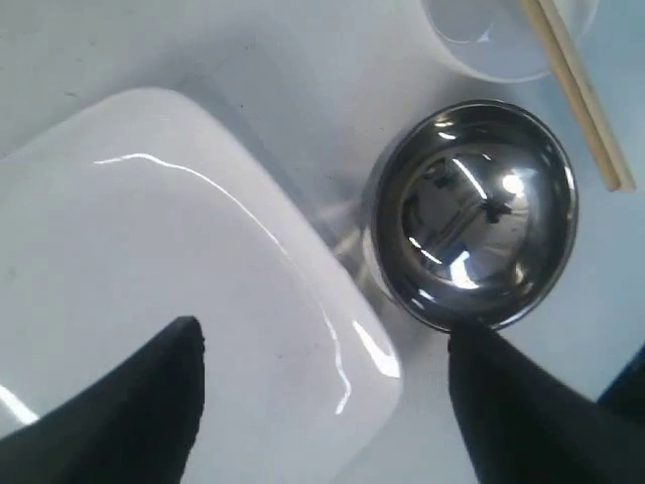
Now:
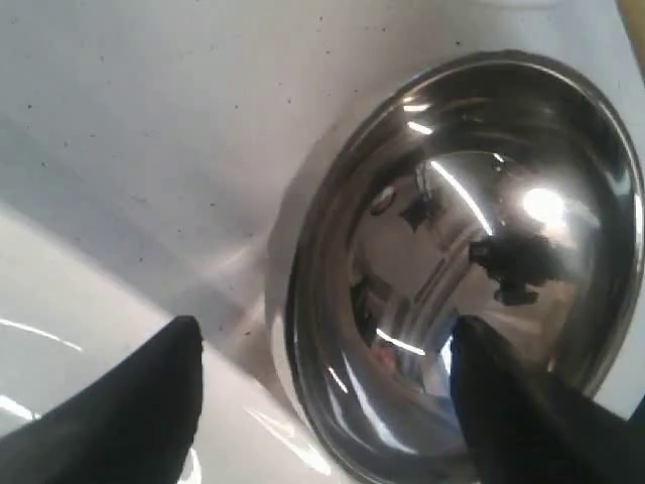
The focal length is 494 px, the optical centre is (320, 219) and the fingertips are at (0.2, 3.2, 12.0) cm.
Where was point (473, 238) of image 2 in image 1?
[476, 202]
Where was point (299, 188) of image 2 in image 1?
[376, 170]
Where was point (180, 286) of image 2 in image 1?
[313, 218]
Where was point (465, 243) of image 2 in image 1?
[472, 204]
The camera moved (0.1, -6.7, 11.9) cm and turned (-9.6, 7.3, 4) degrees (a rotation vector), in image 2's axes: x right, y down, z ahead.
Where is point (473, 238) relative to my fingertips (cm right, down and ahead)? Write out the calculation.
Same point in image 1: (476, 202)
Lens distortion: small
Corrected for the turn = (476, 202) rotated by (9.6, -7.3, -4) degrees = (407, 111)
Disparity in y = 111 − 238 = -127 px
Pixels from centre = 111 − 219 = -108 px
Depth = (focal length × move down − pixels from centre × move ahead) ÷ disparity = (494 × (-6.7) − (-108) × 11.9) ÷ (-127) = (-3309.8 − (-1285.2)) ÷ (-127) = -2024.6 ÷ (-127) = 15.9 cm
Right of the camera = (x − centre x) × depth ÷ focal length = (473 − 320) × 15.9 ÷ 494 = 4.9 cm
Down from the camera = (y − centre y) × depth ÷ focal length = (238 − 219) × 15.9 ÷ 494 = 0.6 cm
Offset = (right, down, depth) − fingertips = (4.9, 0.6, 15.9) − (0.2, 3.2, 12.0) = (4.7, -2.6, 3.9) cm
Between the fingers? no
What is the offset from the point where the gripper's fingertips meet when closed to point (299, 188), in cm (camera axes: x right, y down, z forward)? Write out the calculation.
Same point in image 1: (376, 170)
Lens distortion: small
Corrected for the turn = (376, 170) rotated by (9.6, -7.3, -4) degrees = (307, 83)
Disparity in y = 83 − 188 = -105 px
Pixels from centre = 83 − 219 = -136 px
Depth = (focal length × move down − pixels from centre × move ahead) ÷ disparity = (494 × (-6.7) − (-136) × 11.9) ÷ (-105) = (-3309.8 − (-1618.4)) ÷ (-105) = -1691.4 ÷ (-105) = 16.1 cm
Right of the camera = (x − centre x) × depth ÷ focal length = (299 − 320) × 16.1 ÷ 494 = -0.7 cm
Down from the camera = (y − centre y) × depth ÷ focal length = (188 − 219) × 16.1 ÷ 494 = -1.0 cm
Offset = (right, down, depth) − fingertips = (-0.7, -1.0, 16.1) − (0.2, 3.2, 12.0) = (-0.9, -4.2, 4.1) cm
Between the fingers? no
